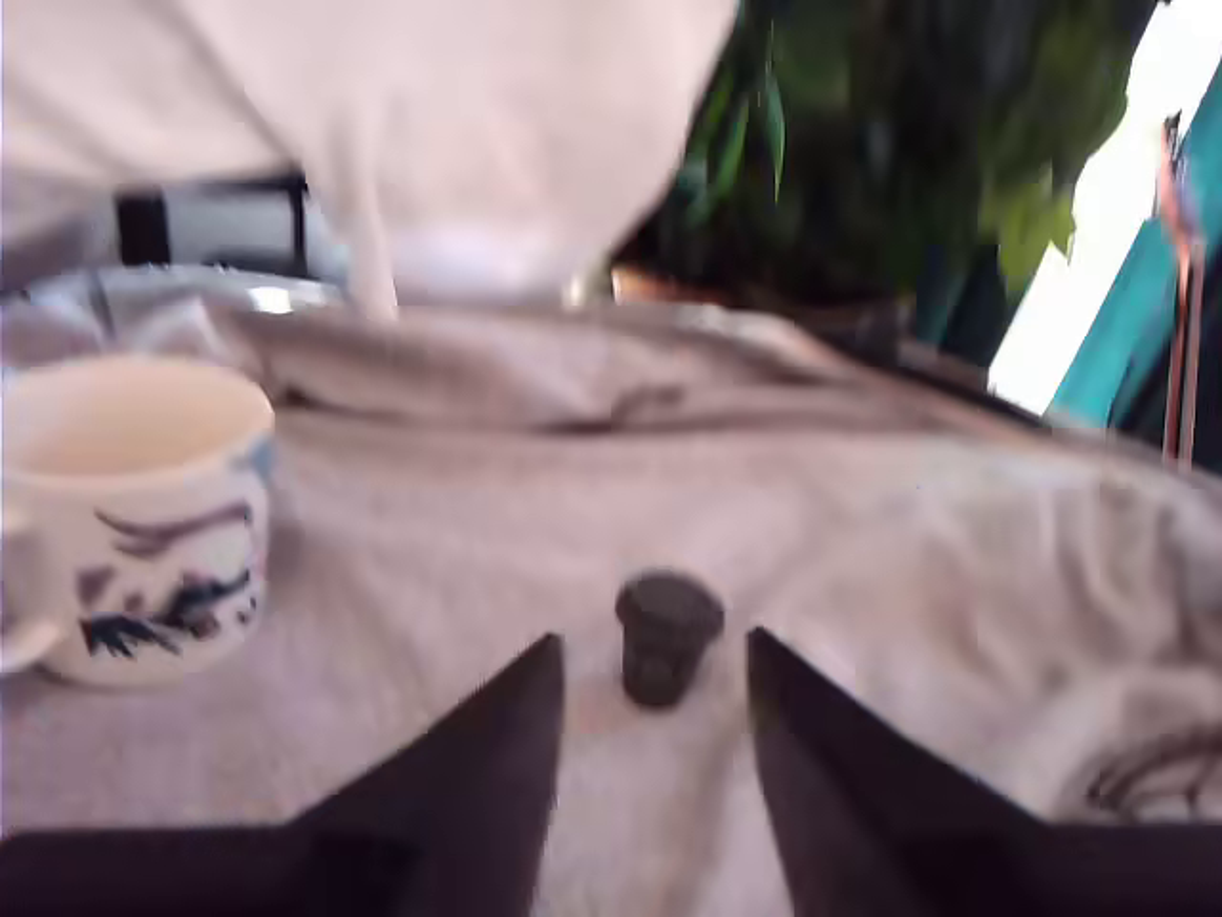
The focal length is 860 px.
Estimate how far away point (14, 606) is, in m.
0.24
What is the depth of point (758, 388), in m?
0.49
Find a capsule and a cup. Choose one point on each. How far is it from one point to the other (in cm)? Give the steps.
Capsule: pixel (667, 633), depth ≈ 27.0 cm
Cup: pixel (144, 505), depth ≈ 23.1 cm
Difference in the image plane ≈ 14.7 cm
Depth difference = 27.0 - 23.1 = 3.9 cm
Distance = √(difference in the image plane² + depth difference²) = √(14.7² + 3.9²) = 15.2 cm
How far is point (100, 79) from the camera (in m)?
0.33
